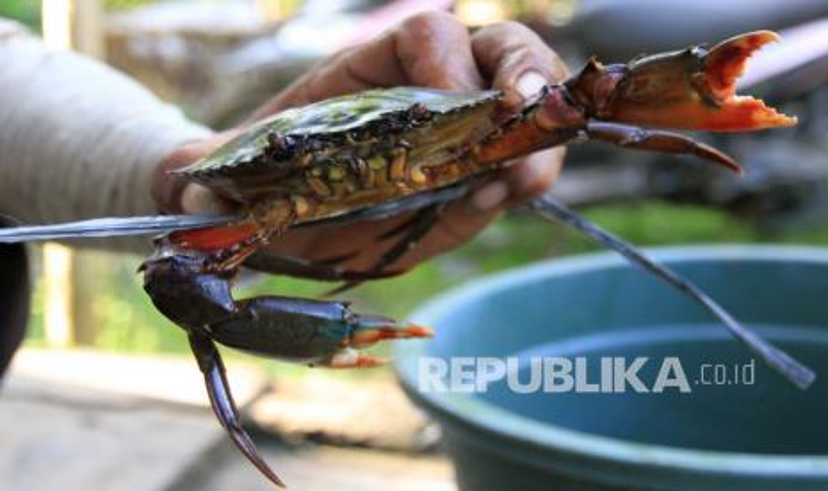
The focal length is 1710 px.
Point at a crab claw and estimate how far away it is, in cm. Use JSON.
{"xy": [693, 89], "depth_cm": 50.8}
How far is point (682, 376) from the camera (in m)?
0.659
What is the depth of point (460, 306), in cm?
64.9
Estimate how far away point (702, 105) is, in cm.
50.9
